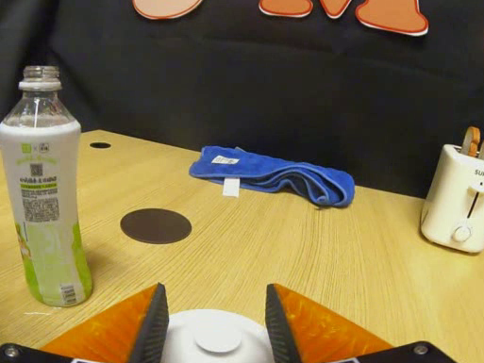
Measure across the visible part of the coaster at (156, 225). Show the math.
Actual span ≈ 9.6 cm
Edges: (121, 226), (191, 226)
Span in pixels = 191 - 121 = 70 px
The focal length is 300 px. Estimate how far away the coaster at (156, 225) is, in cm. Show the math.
Distance from the camera = focal length × actual span / span in pixels = 300 × 9.6 / 70 = 41.1 cm
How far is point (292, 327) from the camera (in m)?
0.10
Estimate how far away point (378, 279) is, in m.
0.29
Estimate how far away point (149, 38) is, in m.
0.77
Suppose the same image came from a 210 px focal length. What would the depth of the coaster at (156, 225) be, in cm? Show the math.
Distance from the camera = focal length × actual span / span in pixels = 210 × 9.6 / 70 = 28.8 cm
